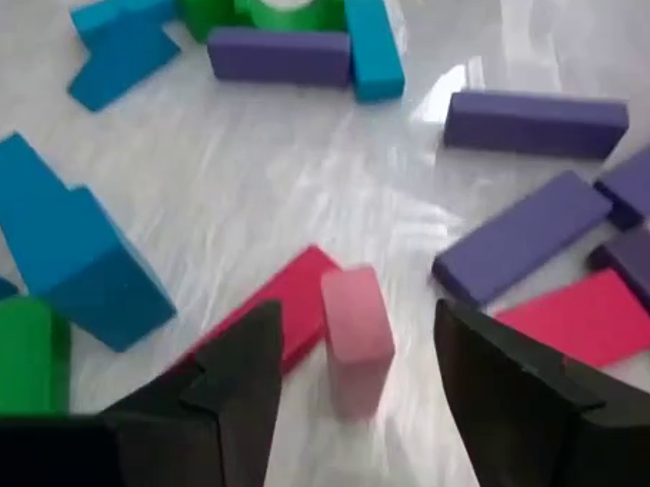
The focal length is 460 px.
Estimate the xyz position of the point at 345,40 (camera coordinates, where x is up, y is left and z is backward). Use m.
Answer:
(0.103, -0.010, -0.237)

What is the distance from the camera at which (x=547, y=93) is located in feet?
0.829

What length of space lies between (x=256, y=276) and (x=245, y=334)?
0.384ft

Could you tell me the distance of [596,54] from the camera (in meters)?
0.267

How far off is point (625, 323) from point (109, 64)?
0.916ft

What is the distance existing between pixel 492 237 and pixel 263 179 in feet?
0.356

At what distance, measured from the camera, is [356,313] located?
111 millimetres

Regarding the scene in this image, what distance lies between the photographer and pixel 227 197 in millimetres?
223

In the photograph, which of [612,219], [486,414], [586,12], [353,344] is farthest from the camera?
[586,12]

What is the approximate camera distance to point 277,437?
168 millimetres

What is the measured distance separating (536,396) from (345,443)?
113 millimetres

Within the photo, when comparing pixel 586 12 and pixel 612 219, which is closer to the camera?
pixel 612 219

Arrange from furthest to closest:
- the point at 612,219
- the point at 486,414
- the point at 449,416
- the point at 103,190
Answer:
the point at 103,190
the point at 612,219
the point at 449,416
the point at 486,414

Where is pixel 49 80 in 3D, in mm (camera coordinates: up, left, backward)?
(97, 165, -270)

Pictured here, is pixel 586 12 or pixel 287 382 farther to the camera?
pixel 586 12

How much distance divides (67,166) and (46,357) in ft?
0.364

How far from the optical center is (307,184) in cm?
22.5

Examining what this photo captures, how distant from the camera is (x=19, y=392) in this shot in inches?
6.37

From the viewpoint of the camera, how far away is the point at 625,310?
17.2cm

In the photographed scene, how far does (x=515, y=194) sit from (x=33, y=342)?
0.213 meters

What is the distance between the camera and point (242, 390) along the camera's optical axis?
7.5cm

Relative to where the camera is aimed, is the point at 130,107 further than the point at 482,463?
Yes

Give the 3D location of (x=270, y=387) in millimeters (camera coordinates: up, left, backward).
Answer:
(-31, 12, -99)
